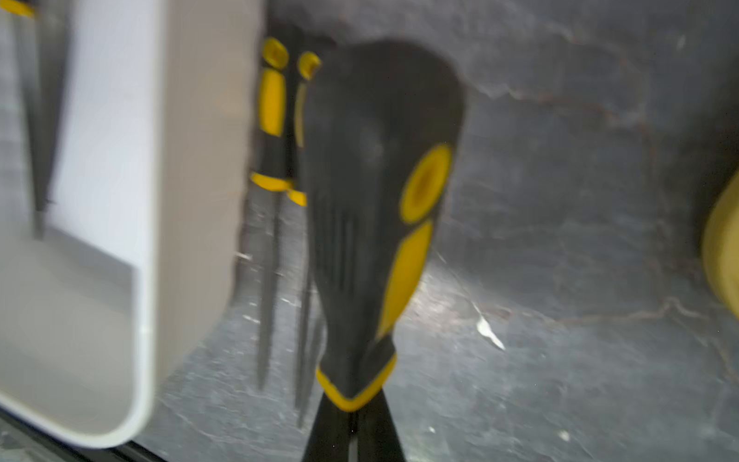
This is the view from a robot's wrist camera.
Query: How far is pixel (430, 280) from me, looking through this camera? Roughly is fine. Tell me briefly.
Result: Pixel (430, 280) has a depth from the camera of 14 cm.
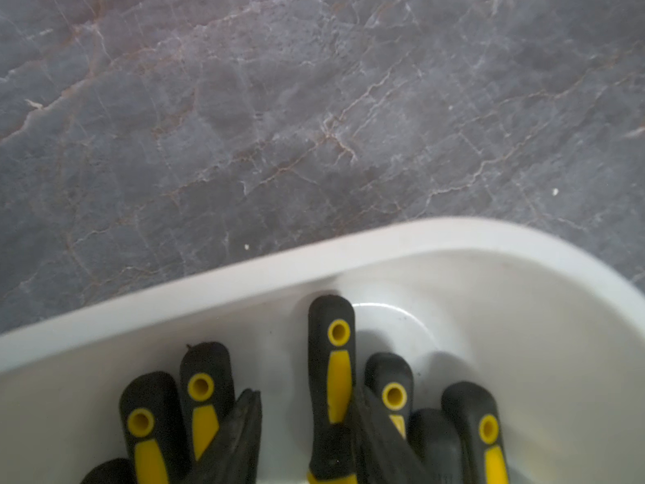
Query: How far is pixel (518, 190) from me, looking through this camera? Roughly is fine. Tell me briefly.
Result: Pixel (518, 190) has a depth from the camera of 13 cm.
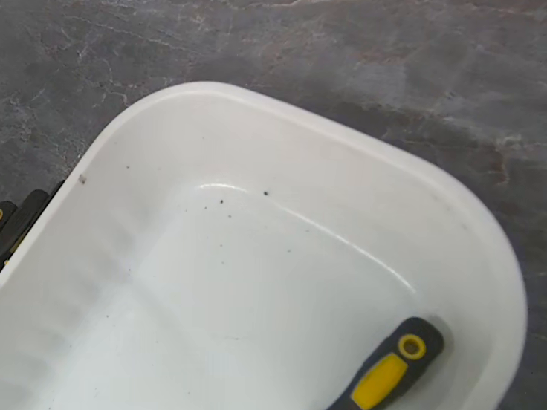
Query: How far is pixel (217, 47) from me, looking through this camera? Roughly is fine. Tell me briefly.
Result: Pixel (217, 47) has a depth from the camera of 31 cm.
